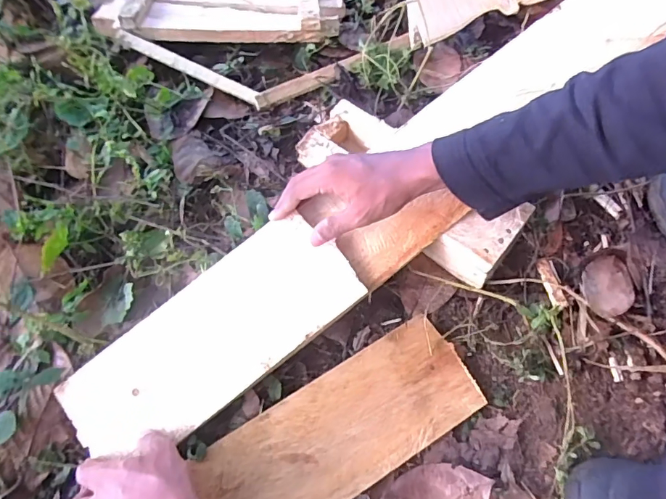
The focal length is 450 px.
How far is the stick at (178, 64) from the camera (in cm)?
62.6
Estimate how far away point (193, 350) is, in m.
0.441
